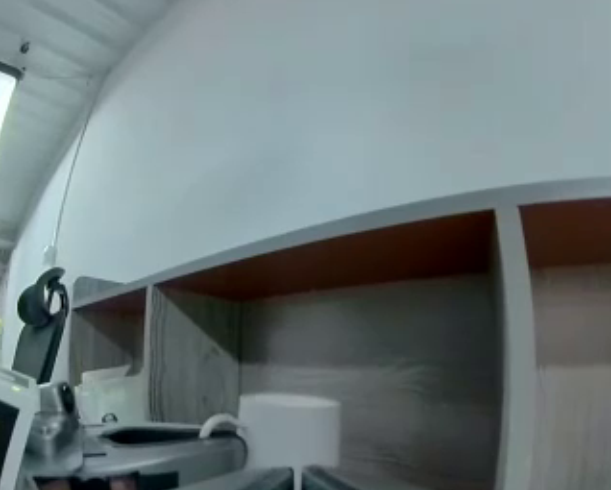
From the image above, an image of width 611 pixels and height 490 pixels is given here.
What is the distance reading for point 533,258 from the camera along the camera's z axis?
0.658 feet

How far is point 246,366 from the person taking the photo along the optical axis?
0.345 metres

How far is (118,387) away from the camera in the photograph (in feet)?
1.073

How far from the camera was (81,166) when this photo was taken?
118.9cm

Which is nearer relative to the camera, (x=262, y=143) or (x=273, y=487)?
(x=273, y=487)

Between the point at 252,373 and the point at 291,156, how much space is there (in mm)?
303

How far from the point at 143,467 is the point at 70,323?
1.518ft

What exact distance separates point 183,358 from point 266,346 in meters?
0.103

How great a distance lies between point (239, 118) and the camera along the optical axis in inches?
20.76

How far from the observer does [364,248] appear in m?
0.200

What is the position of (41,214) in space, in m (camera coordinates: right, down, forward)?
(-1.891, -0.342, 1.707)

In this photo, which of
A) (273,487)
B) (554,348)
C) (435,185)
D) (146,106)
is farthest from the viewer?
(146,106)

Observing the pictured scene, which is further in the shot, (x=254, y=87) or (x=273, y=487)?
(x=254, y=87)

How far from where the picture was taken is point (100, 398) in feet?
0.971

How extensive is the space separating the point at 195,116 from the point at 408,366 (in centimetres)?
65.1

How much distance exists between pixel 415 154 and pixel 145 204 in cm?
58.5

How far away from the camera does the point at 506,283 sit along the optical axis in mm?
124

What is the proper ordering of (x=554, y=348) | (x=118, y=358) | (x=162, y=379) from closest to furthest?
1. (x=554, y=348)
2. (x=162, y=379)
3. (x=118, y=358)

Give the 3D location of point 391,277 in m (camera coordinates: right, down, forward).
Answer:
(0.080, 0.029, 0.268)

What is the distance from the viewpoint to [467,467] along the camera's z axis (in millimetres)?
187

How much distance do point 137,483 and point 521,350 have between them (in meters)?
0.198

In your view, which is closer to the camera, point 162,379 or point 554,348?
point 554,348

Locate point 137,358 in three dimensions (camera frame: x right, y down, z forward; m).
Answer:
(-0.324, 0.203, 0.472)
